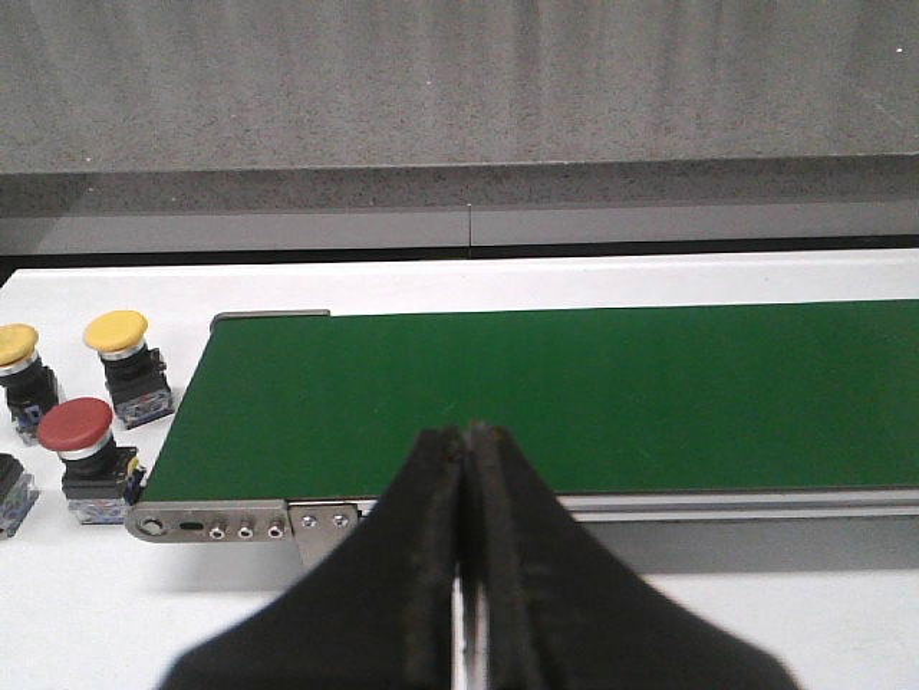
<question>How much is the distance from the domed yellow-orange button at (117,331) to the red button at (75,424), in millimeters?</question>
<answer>82 mm</answer>
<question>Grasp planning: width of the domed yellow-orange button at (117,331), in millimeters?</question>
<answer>37 mm</answer>
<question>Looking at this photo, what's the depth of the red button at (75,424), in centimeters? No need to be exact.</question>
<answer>39 cm</answer>
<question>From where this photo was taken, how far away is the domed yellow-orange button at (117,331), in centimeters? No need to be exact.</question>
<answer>45 cm</answer>
